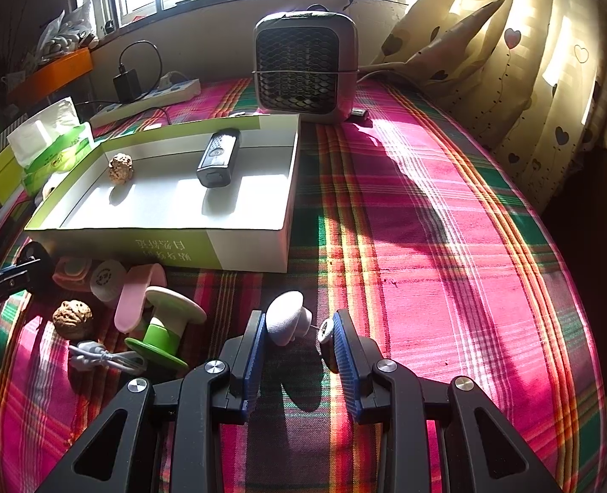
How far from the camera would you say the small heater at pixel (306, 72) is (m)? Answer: 0.220 m
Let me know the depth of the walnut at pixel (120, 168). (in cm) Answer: 19.9 cm
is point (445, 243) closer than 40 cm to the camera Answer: yes
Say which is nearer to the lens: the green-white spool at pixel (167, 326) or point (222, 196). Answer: the green-white spool at pixel (167, 326)
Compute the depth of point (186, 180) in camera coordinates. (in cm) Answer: 20.7 cm
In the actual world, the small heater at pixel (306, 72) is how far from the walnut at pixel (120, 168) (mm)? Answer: 205 mm
